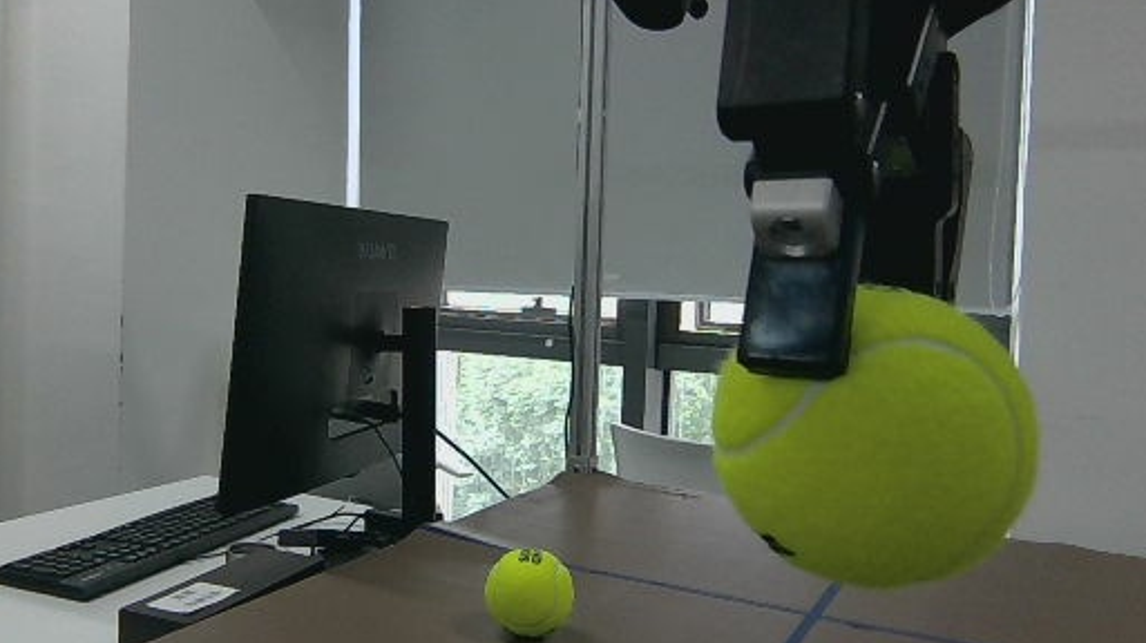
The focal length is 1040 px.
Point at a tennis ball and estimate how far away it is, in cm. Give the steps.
Location: (885, 474)
Opposite edges: (748, 520), (1015, 371)
Apparent span = sqrt((1015 - 748)^2 + (520 - 371)^2) = 306 px
True span: about 6.2 cm
Distance = focal length * true span / apparent span = 1040 * 6.2 / 306 = 21.1 cm
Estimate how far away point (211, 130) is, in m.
2.53
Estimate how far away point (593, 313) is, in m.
1.38
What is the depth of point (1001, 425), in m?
0.21
